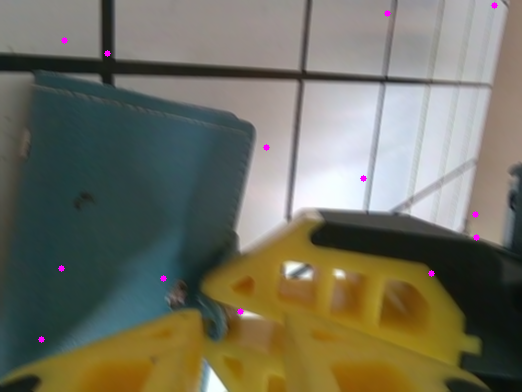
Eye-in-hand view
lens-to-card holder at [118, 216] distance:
10.2cm.
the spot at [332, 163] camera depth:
23.4cm.
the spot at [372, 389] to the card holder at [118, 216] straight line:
6.5cm.
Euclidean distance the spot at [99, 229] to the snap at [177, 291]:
3.1cm.
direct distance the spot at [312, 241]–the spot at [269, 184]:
8.6cm.
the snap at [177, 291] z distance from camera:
12.0cm.
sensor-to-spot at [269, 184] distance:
18.8cm.
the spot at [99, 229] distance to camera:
10.0cm.
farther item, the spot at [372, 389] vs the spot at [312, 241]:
The spot at [312, 241].
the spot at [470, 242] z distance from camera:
8.9cm.
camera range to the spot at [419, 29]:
30.0cm.
